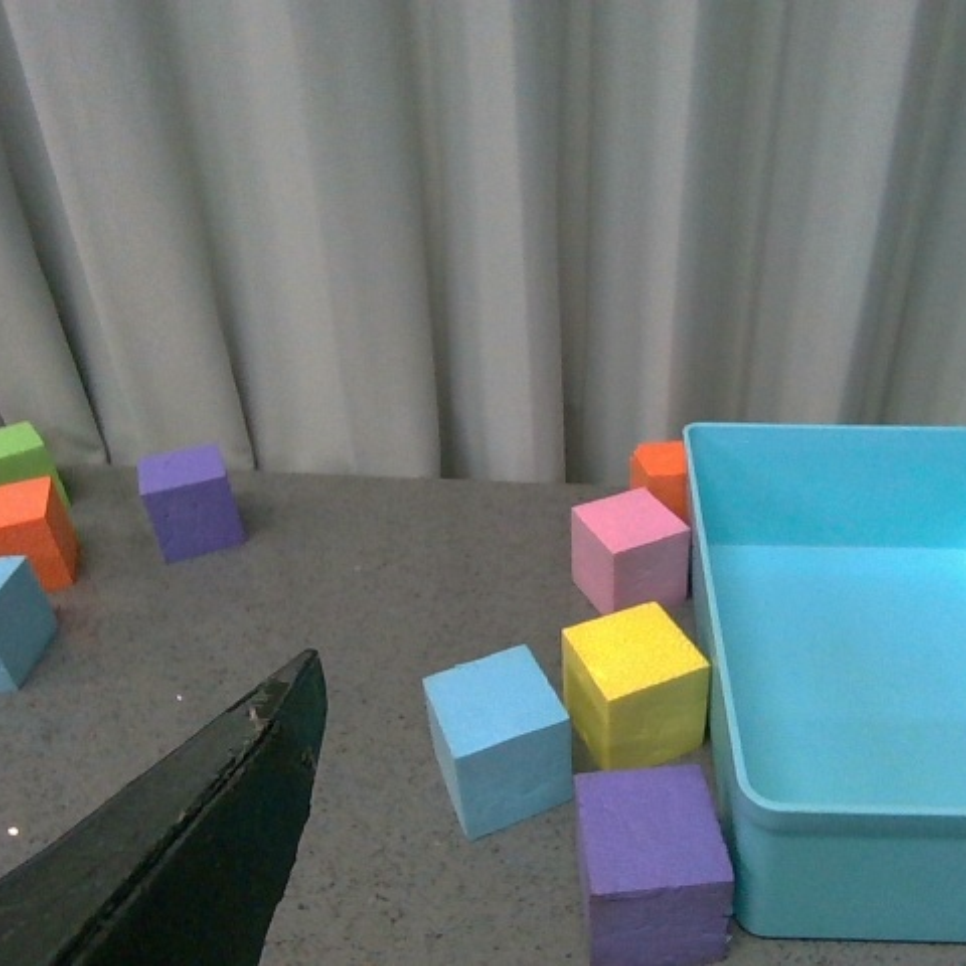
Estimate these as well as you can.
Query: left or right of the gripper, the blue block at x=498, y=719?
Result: Pretty sure it's left.
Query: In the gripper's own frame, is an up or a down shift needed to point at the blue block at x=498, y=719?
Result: In the end effector's frame, the vertical direction toward the blue block at x=498, y=719 is down.
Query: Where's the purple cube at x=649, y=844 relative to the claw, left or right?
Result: Right, judging by the image.
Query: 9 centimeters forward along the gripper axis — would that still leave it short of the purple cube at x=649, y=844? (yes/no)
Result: Yes.
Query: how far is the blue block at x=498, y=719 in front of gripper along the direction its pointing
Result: Something like 8.1 inches.
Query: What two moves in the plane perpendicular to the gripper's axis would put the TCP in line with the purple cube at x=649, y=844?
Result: You'd move 0.9 inches to the right and 8.7 inches down.
